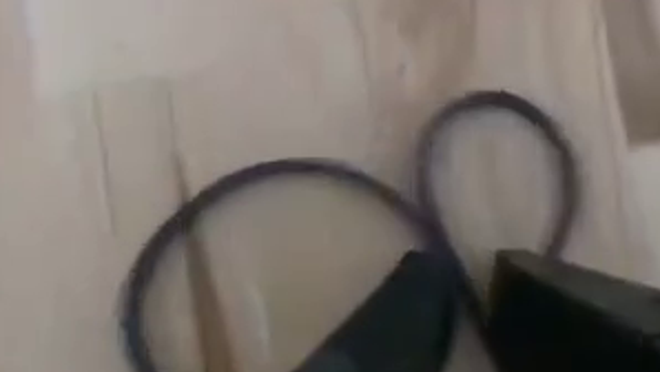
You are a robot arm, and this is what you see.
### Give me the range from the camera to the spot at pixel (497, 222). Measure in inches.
Looks like 3.6 in.

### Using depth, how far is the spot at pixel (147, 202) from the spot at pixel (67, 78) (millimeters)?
That's roughly 19 mm.

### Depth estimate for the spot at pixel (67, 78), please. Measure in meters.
Looks like 0.093 m.

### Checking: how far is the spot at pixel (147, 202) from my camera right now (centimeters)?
I'd estimate 9.3 cm.

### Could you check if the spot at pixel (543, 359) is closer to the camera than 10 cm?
Yes

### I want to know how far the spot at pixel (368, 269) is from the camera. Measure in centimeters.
9.3 cm, roughly.

